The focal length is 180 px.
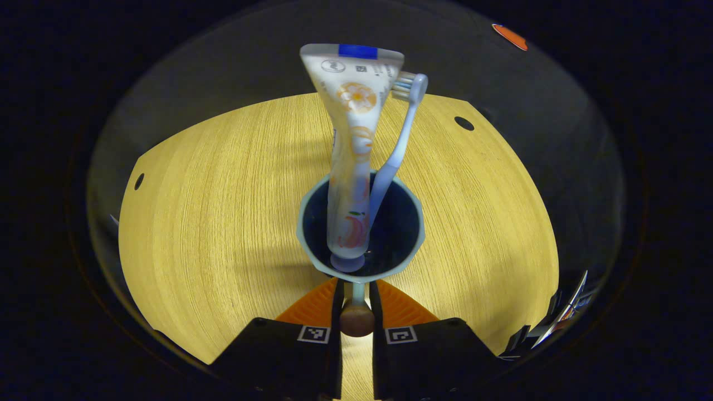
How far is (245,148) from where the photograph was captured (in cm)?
28.0

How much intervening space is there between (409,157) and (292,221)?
0.230m

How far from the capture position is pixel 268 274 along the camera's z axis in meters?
0.208

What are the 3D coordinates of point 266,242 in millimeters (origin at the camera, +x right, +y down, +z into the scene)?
(-126, 60, 226)

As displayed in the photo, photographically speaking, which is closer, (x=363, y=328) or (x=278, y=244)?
(x=363, y=328)

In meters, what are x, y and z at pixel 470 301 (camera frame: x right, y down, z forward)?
(0.189, 0.178, 0.205)

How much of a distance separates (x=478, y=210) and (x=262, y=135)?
44.2 centimetres

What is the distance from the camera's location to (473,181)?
29.1 cm

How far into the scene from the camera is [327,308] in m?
0.085

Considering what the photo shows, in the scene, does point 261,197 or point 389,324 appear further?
point 261,197

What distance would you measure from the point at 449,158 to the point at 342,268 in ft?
1.025

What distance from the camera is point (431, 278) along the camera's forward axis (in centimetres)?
21.9

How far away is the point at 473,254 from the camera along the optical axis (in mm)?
237

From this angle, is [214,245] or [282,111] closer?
[214,245]

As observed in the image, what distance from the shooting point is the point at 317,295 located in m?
0.101

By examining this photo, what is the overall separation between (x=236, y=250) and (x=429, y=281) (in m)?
0.288

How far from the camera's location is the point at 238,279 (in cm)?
20.0

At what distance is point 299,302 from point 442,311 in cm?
22.9

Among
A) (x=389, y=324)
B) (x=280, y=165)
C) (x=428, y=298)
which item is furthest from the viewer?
(x=280, y=165)

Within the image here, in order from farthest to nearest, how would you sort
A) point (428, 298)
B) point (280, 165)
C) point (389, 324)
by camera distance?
1. point (280, 165)
2. point (428, 298)
3. point (389, 324)

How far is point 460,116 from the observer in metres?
0.366

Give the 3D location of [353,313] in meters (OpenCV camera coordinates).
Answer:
(-0.001, 0.072, 0.086)

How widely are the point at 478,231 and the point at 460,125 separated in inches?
11.99
